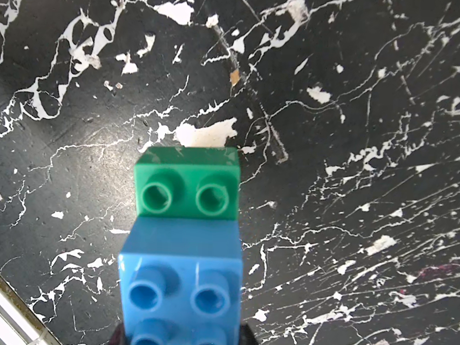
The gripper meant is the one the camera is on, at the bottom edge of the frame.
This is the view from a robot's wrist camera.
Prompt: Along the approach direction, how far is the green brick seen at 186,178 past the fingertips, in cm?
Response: 1.4

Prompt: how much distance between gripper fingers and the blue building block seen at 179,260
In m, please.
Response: 0.038

